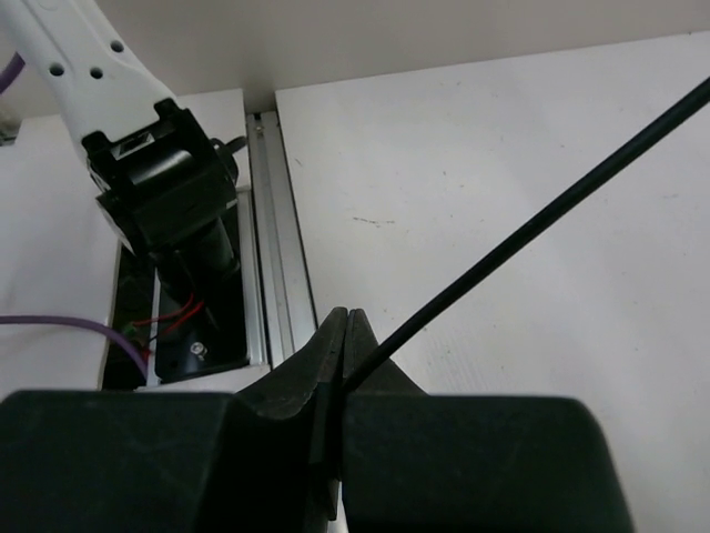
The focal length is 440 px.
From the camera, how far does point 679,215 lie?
0.42m

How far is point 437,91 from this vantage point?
56.4 centimetres

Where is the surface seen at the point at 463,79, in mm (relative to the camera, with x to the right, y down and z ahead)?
(132, -247, 583)

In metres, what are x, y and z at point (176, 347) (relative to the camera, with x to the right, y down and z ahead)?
(-0.147, 0.065, 0.339)

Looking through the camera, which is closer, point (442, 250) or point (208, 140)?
point (208, 140)

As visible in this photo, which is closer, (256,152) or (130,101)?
(130,101)

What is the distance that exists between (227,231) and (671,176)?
0.46 m

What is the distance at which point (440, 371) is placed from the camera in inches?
12.89

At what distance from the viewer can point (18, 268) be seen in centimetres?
39.4

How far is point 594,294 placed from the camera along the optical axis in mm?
366

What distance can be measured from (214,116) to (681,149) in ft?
1.78

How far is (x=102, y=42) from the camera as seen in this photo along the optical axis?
252 millimetres

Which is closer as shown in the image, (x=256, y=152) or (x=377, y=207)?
(x=377, y=207)

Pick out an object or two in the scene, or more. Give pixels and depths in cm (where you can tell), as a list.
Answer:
- table (466, 133): 50.7 cm
- thin black cable (533, 228)

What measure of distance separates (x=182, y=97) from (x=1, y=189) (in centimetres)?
22.5

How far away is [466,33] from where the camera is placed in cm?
58.0

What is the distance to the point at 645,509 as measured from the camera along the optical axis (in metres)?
0.27

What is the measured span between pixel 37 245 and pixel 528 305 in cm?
45.3
